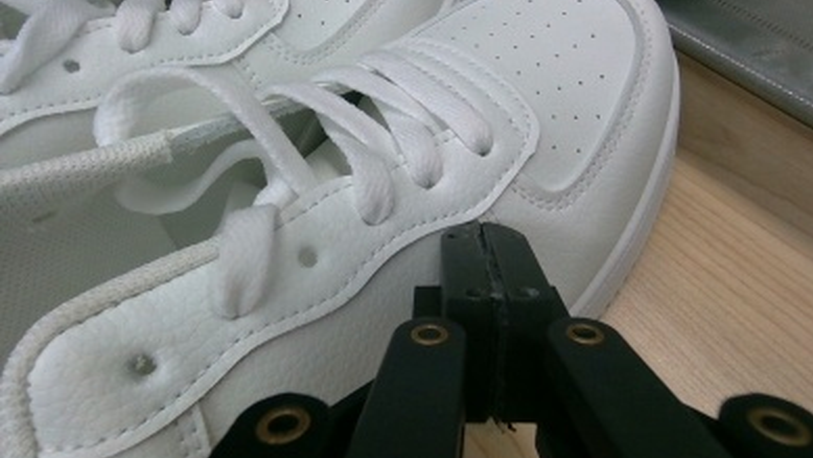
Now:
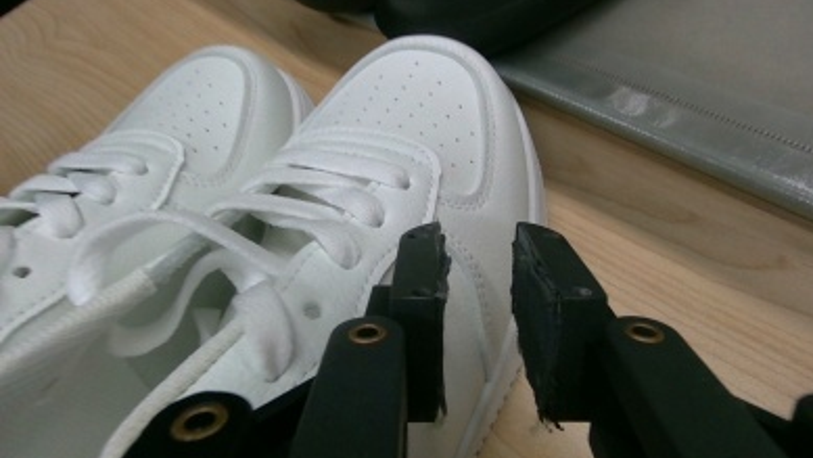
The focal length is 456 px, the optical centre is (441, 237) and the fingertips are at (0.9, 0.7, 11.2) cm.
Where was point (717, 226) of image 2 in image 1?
out of view
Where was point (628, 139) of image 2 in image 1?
[793, 114]
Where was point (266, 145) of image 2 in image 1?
[378, 39]
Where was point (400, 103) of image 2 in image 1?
[534, 43]
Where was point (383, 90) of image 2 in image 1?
[523, 20]
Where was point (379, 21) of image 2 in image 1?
out of view
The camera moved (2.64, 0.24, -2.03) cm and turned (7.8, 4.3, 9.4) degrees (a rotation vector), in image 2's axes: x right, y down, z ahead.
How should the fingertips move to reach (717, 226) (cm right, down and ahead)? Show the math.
In image 1: out of view, so can't triangulate
Depth ≈ 17.6 cm
Right of the camera = (x − centre x) × depth / focal length = (717 − 441) × 17.6 / 456 = 10.7 cm
Down from the camera = (y − centre y) × depth / focal length = (226 − 237) × 17.6 / 456 = -0.4 cm
Offset = (right, down, depth) − fingertips = (10.7, -0.4, 17.6) − (0.9, 0.7, 11.2) = (9.8, -1.1, 6.4) cm
If I closed now, would that point be between the fingertips? no
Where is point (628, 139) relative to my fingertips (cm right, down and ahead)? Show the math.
In image 1: (793, 114)
Lens distortion: small
Corrected for the turn = (793, 114) rotated by (-7.8, -4.3, -9.4) degrees = (714, 135)
Shift in x = 714 − 628 = 86 px
Pixels from centre = 714 − 441 = 273 px
Depth = (focal length × move right − pixels from centre × move ahead) / shift = (456 × 2.64 − 273 × (-2.03)) / 86 = (1203.84 − (-554.19)) / 86 = 1758.03 / 86 = 20.4 cm
Right of the camera = (x − centre x) × depth / focal length = (628 − 441) × 20.4 / 456 = 8.4 cm
Down from the camera = (y − centre y) × depth / focal length = (139 − 237) × 20.4 / 456 = -4.4 cm
Offset = (right, down, depth) − fingertips = (8.4, -4.4, 20.4) − (0.9, 0.7, 11.2) = (7.5, -5.1, 9.2) cm
If I closed now, would that point be between the fingertips? no
